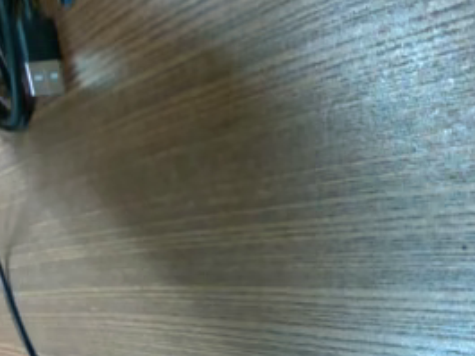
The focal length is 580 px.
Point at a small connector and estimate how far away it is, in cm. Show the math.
Pixel: (38, 29)
Edge pixels: (36, 15), (47, 96)
Span in pixels = √((47 - 36)² + (96 - 15)²) = 82 px
Physical span ≈ 3.1 cm
Depth = focal length × physical span / span in pixels = 580 × 3.1 / 82 = 21.9 cm
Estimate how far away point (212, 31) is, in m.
0.16
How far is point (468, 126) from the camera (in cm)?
12.2
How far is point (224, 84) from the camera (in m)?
0.17
